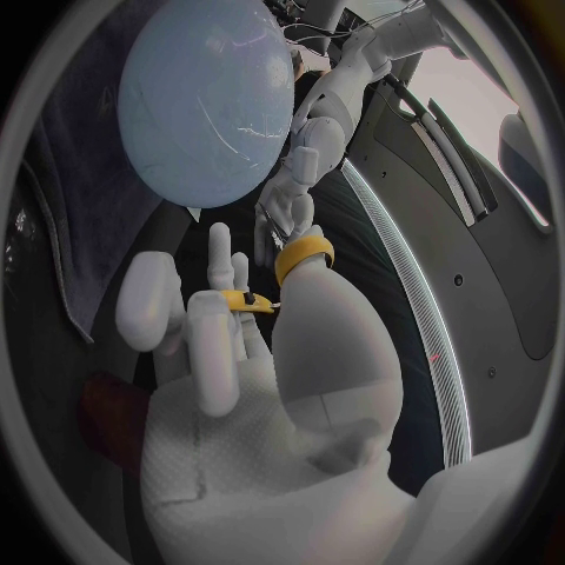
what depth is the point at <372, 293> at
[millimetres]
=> roughly 1052 mm
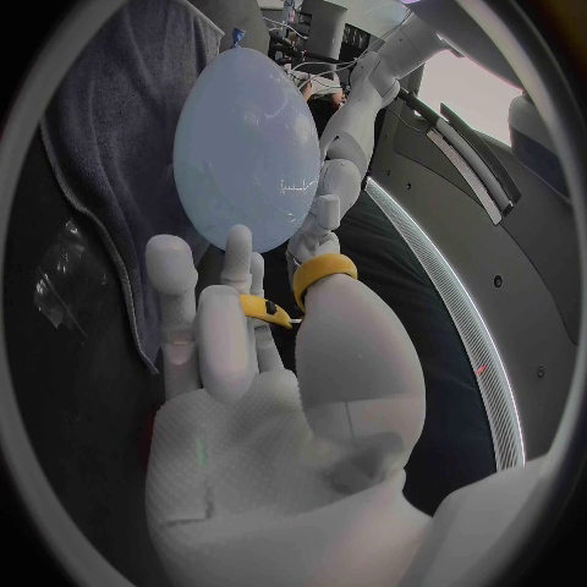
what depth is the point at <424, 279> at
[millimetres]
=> roughly 1250 mm
